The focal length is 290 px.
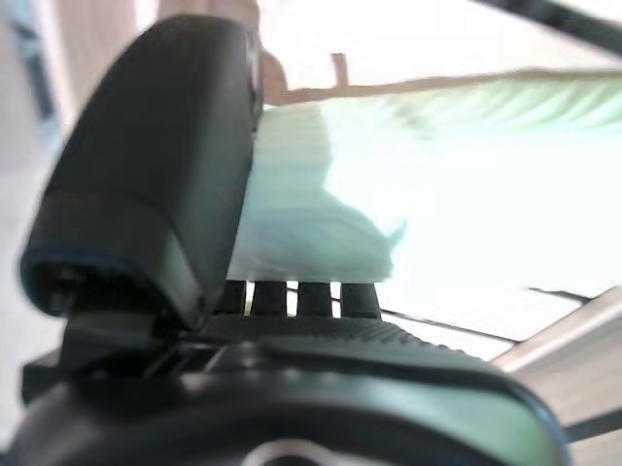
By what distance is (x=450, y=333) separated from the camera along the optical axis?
11.03 inches

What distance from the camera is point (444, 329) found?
0.907 feet

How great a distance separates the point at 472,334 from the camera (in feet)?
0.904

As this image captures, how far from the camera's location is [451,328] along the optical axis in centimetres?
27.5

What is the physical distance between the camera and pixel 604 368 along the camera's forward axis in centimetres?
22.0

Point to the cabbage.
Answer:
[418, 185]
